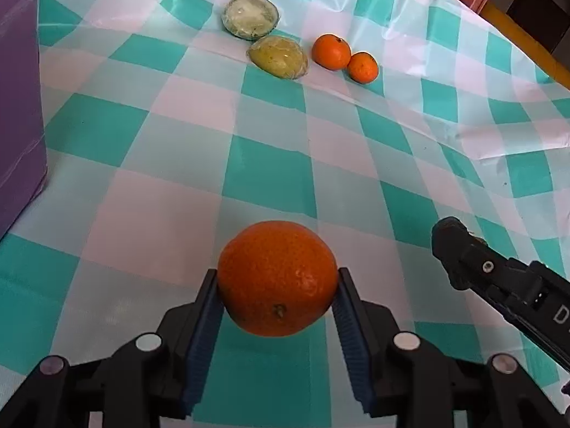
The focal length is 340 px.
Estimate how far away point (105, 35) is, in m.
0.253
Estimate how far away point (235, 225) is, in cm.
17.1
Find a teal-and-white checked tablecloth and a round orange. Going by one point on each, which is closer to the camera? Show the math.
Teal-and-white checked tablecloth: at (270, 175), depth ≈ 20.7 cm
Round orange: at (277, 278), depth ≈ 10.5 cm
Depths: 10.5 < 20.7
Closer: round orange
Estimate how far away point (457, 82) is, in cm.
41.4
